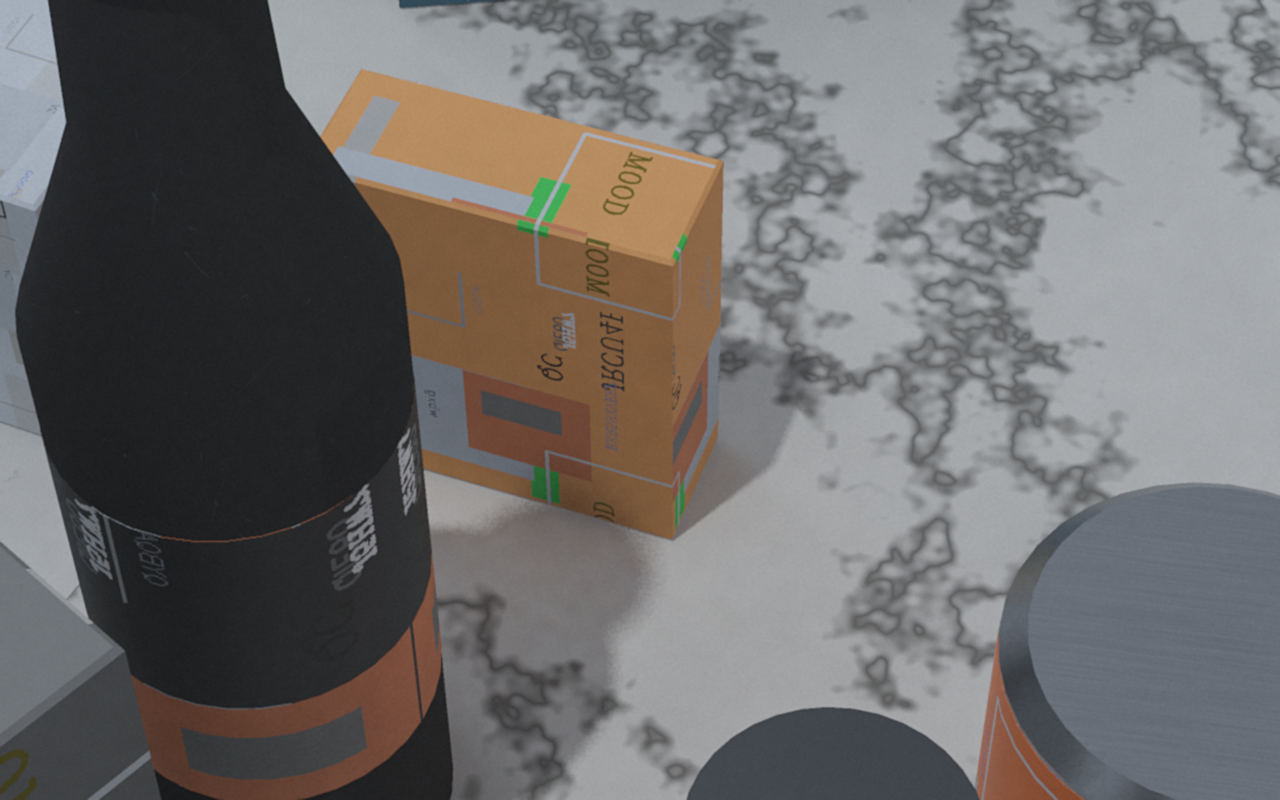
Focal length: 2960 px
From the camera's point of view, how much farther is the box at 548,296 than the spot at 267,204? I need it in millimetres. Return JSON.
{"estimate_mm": 131}
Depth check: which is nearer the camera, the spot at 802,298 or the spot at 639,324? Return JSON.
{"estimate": "spot at 639,324"}
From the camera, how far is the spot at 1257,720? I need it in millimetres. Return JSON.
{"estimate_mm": 426}
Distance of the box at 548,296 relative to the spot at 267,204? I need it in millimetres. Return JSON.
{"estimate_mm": 136}
